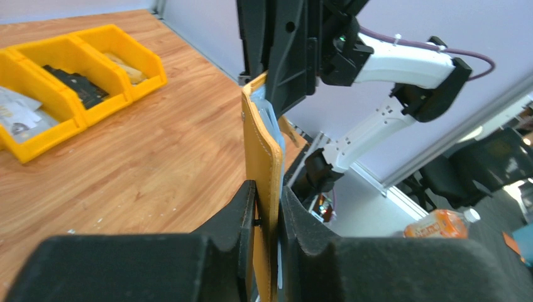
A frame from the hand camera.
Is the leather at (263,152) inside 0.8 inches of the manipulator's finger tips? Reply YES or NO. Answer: NO
